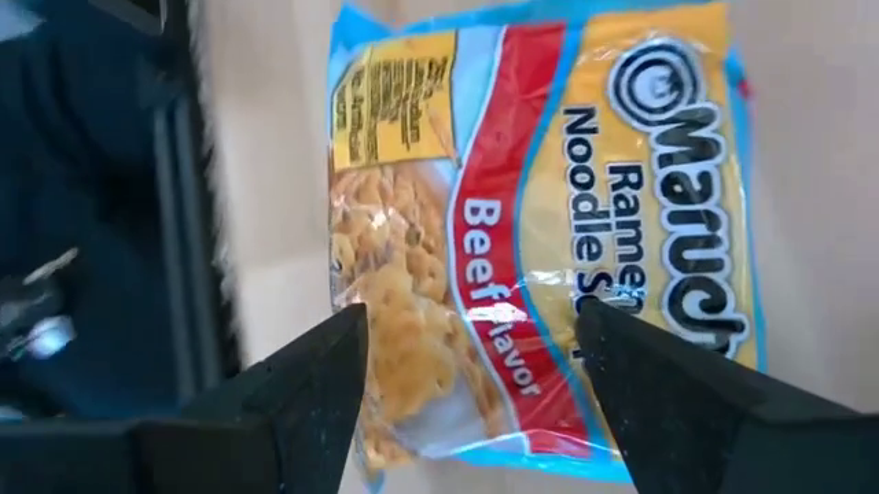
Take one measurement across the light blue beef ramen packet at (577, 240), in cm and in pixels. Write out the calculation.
True span ≈ 9.8 cm
Opposite edges: (331, 247), (750, 236)
Span in pixels = √((750 - 331)² + (247 - 236)²) = 419 px
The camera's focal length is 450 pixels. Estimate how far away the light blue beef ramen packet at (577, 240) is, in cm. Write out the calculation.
Depth = focal length · true span / span in pixels = 450 · 9.8 / 419 = 10.5 cm
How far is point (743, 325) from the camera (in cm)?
9.5
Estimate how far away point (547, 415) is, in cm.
10.2
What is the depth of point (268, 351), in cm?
17.1
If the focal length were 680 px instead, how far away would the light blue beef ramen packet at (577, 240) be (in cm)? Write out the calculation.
Depth = focal length · true span / span in pixels = 680 · 9.8 / 419 = 15.9 cm
